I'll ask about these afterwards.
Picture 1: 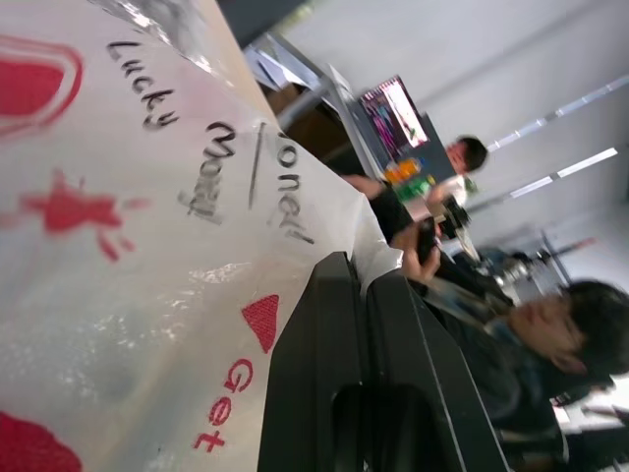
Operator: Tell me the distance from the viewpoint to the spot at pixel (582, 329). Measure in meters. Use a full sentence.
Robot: Measured from the camera, the spot at pixel (582, 329) is 0.88m away.
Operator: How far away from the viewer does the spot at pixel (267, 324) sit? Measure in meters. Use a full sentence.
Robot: The camera sees the spot at pixel (267, 324) at a depth of 0.11m.
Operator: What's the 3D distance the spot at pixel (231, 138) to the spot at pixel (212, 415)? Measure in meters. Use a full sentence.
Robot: In the real scene, the spot at pixel (231, 138) and the spot at pixel (212, 415) are separated by 0.08m, point to point.
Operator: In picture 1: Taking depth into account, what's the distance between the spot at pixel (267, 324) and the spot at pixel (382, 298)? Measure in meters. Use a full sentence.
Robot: The Euclidean distance from the spot at pixel (267, 324) to the spot at pixel (382, 298) measures 0.04m.
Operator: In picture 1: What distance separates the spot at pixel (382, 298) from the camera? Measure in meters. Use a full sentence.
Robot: From where the picture was taken, the spot at pixel (382, 298) is about 0.07m away.
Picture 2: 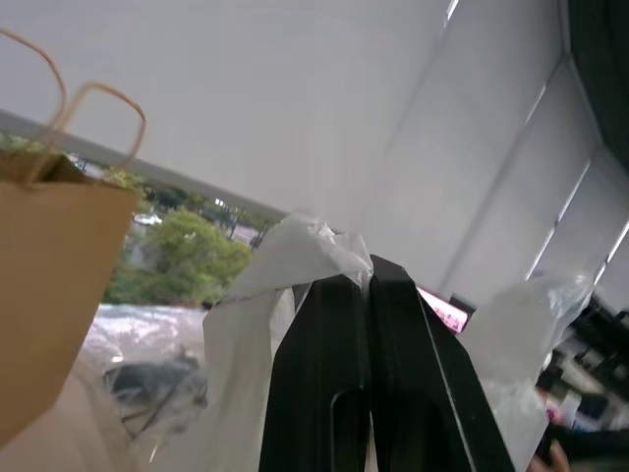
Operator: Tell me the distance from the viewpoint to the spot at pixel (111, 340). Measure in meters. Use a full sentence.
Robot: Measured from the camera, the spot at pixel (111, 340) is 0.49m away.
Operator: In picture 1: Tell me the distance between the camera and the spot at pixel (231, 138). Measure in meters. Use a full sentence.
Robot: From where the picture was taken, the spot at pixel (231, 138) is about 0.12m away.
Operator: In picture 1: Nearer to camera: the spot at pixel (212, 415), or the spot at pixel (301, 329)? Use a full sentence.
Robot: Checking the spot at pixel (212, 415) against the spot at pixel (301, 329), the one with less depth is the spot at pixel (301, 329).
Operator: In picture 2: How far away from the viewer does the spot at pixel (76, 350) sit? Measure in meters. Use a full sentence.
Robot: The estimated depth of the spot at pixel (76, 350) from the camera is 0.40m.
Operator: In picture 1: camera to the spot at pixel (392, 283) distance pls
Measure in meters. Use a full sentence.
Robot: The distance between the lens and the spot at pixel (392, 283) is 0.08m.
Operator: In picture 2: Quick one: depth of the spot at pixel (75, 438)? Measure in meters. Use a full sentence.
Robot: Seen from the camera, the spot at pixel (75, 438) lies at a depth of 0.39m.
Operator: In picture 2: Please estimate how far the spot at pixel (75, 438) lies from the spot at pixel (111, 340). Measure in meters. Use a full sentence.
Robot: The distance of the spot at pixel (75, 438) from the spot at pixel (111, 340) is about 0.12m.
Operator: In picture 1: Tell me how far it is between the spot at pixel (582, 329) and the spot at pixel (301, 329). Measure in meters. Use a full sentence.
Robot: The straight-line distance between the spot at pixel (582, 329) and the spot at pixel (301, 329) is 1.04m.
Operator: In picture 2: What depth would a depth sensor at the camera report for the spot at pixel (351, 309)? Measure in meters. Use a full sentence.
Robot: The depth of the spot at pixel (351, 309) is 0.07m.
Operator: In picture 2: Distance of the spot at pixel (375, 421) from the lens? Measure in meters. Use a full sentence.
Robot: The camera is separated from the spot at pixel (375, 421) by 0.06m.
